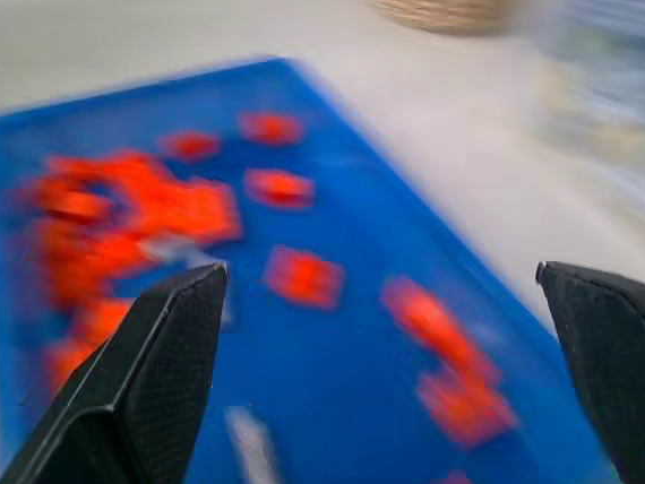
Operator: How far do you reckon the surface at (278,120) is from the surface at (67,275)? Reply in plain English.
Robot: approx 7.3 inches
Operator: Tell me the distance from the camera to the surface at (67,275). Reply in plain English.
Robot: Estimated at 9.6 inches.
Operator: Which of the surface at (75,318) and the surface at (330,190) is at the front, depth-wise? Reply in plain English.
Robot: Going with the surface at (75,318).
